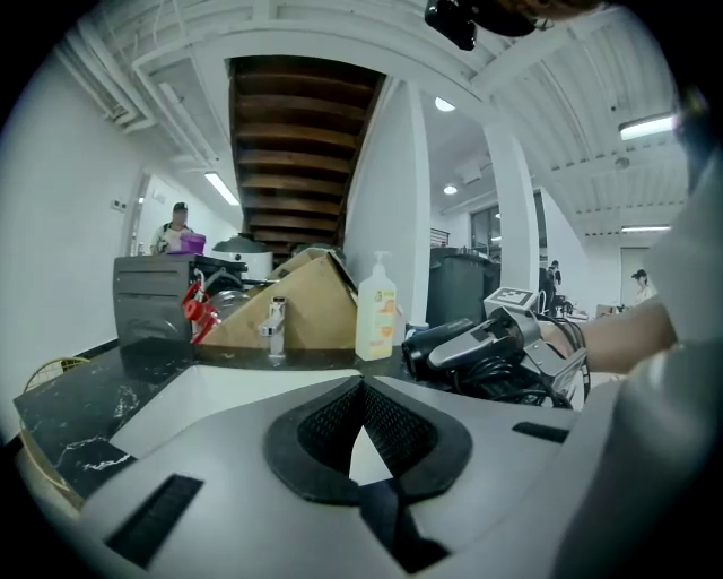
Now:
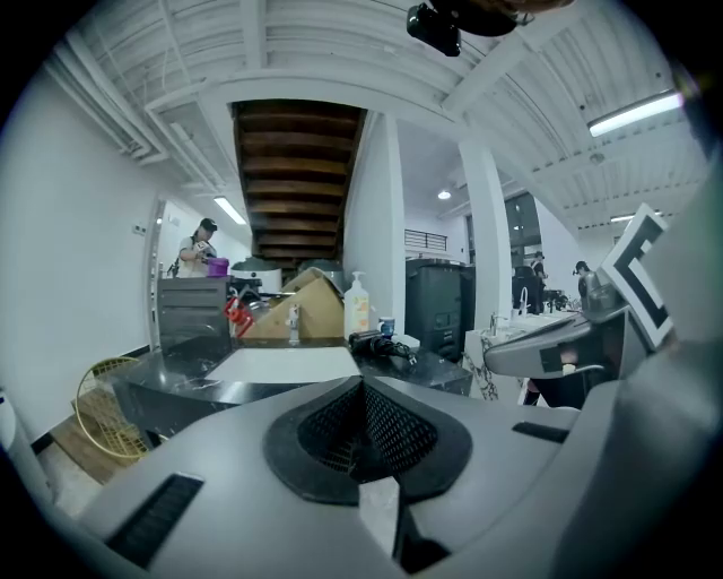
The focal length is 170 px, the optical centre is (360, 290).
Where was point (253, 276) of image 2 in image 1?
[237, 259]
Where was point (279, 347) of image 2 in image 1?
[246, 367]
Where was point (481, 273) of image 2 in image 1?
[505, 271]
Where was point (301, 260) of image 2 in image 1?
[296, 245]
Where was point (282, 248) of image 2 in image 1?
[276, 230]
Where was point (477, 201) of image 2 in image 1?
[505, 190]
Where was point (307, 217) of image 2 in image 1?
[307, 196]
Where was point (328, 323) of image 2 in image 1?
[329, 329]
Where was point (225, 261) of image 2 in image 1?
[201, 238]
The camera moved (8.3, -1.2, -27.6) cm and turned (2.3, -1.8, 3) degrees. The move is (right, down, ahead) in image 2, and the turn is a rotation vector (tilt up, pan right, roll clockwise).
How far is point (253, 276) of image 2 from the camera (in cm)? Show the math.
In image 1: (237, 259)
Lens distortion: too large to triangulate
Depth ~ 149.2 cm
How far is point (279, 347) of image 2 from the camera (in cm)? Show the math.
In image 1: (246, 367)
Lens distortion: too large to triangulate
Depth ~ 63.5 cm
